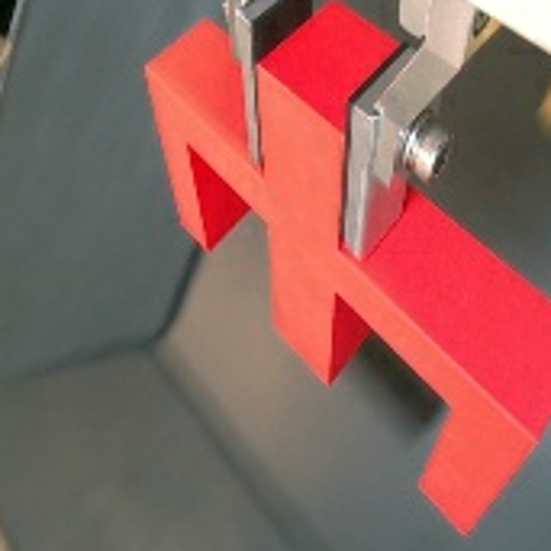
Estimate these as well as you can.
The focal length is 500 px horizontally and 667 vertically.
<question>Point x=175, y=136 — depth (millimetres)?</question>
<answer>Around 189 millimetres.</answer>
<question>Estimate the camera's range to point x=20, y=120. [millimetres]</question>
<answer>Around 411 millimetres.</answer>
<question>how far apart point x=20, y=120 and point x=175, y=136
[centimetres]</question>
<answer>Around 28.4 centimetres.</answer>
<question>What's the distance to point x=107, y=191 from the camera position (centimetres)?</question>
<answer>Around 49.0 centimetres.</answer>
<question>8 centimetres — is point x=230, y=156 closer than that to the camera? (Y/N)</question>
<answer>N.</answer>
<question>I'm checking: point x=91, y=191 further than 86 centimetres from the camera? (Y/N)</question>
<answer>N.</answer>
